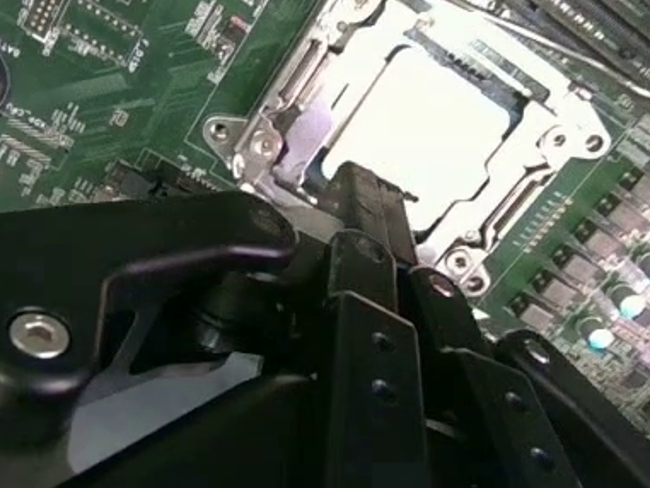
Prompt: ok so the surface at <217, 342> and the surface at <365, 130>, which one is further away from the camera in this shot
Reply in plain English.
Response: The surface at <365, 130>, by depth.

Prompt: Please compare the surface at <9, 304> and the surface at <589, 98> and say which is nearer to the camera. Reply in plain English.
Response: Should be the surface at <9, 304>.

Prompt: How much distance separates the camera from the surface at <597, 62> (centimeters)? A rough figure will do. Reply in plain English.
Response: Depth: 19 cm.

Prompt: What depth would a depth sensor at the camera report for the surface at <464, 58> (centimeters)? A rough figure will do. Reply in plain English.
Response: About 18 cm from the camera.

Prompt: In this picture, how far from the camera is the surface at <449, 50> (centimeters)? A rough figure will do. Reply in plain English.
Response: Roughly 18 cm.

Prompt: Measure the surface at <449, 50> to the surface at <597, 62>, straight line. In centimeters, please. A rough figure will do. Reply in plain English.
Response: Roughly 4 cm in a straight line.

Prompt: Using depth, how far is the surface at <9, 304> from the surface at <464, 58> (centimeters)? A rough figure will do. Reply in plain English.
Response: About 15 cm, straight-line.

